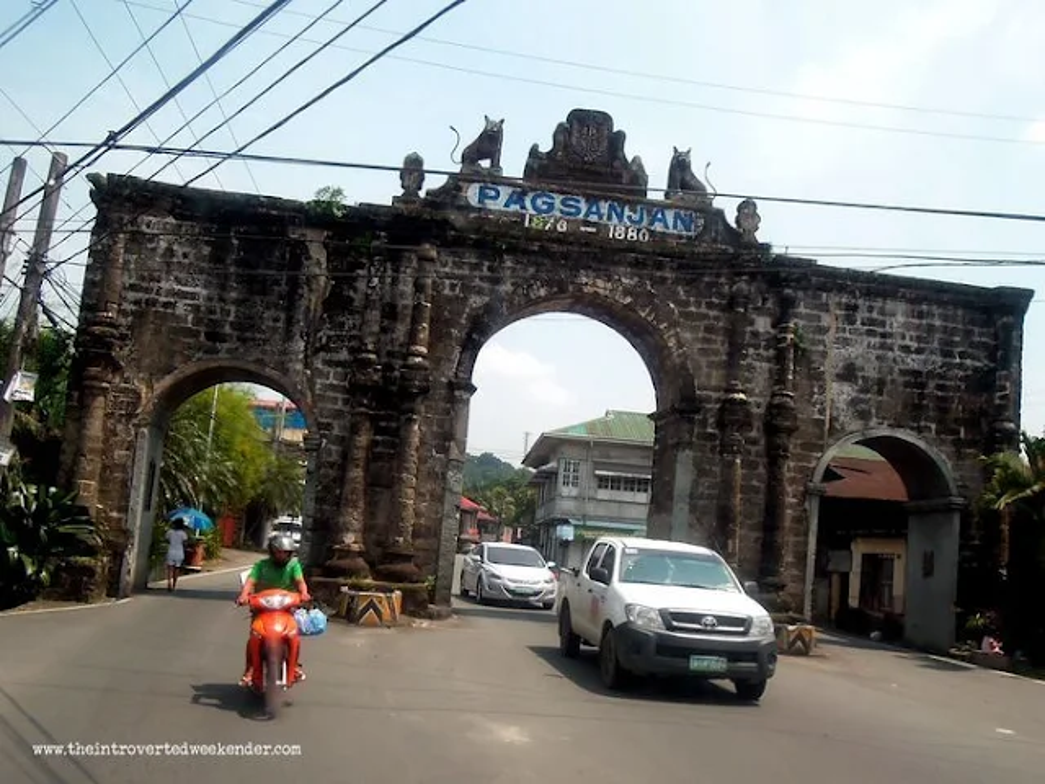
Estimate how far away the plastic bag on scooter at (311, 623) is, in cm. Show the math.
Endpoints: (295, 620), (327, 620)
True size ≈ 27.4 cm
Size in pixels = 327 − 295 = 32 px
Focal length ≈ 1020 px
Distance from the camera = focal length × true size / size in pixels = 1020 × 27.4 / 32 = 873.4 cm
